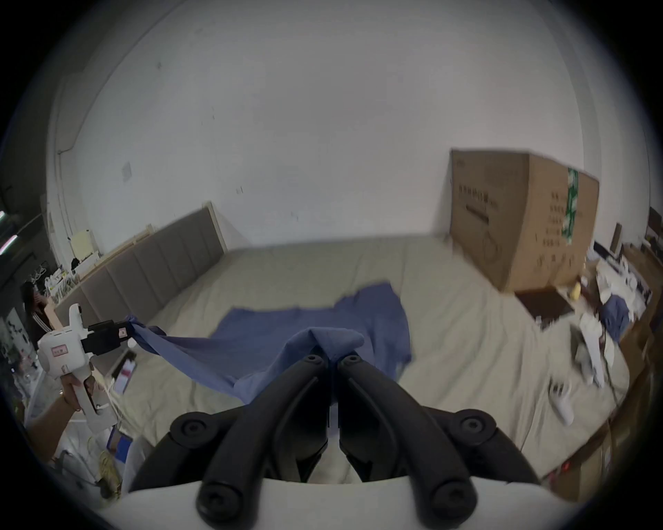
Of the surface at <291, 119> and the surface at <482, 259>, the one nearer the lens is the surface at <482, 259>.
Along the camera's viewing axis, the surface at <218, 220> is 48 inches out.
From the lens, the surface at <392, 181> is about 38 inches away.
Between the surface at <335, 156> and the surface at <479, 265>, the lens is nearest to the surface at <479, 265>.
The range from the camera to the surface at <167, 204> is 47 inches.
